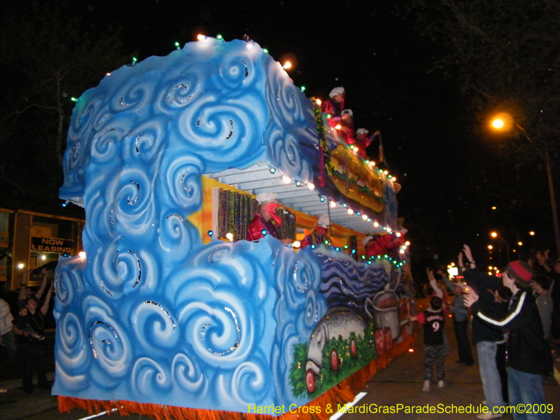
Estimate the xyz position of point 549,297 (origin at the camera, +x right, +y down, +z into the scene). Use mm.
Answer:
(4639, 1498, 7648)

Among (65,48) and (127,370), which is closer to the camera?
(127,370)

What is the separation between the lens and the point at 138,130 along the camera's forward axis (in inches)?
225

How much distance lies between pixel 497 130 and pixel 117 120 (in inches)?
413

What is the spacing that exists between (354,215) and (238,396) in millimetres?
5290

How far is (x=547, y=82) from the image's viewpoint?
9.91 meters

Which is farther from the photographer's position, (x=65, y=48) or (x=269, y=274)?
(x=65, y=48)

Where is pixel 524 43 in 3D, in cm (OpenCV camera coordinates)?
(523, -357, 951)

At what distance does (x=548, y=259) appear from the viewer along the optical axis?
1220cm

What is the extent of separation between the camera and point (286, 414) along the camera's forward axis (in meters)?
4.71

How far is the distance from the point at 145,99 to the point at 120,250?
6.63 ft

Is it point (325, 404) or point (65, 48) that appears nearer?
point (325, 404)

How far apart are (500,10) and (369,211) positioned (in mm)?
5121

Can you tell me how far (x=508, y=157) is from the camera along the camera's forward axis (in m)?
15.4

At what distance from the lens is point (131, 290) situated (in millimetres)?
5320

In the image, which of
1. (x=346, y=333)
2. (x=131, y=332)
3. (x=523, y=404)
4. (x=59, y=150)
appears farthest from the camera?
(x=59, y=150)

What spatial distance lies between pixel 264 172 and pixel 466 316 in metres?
6.17

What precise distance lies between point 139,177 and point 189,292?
1599 mm

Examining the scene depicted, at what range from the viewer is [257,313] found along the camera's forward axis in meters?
4.72

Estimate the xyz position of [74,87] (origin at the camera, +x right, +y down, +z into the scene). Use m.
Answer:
(-6.67, -3.97, 14.45)

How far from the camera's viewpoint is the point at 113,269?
5.49 m

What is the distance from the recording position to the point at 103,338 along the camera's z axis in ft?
18.0

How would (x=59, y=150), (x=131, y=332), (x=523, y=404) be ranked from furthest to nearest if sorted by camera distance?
(x=59, y=150) > (x=131, y=332) > (x=523, y=404)
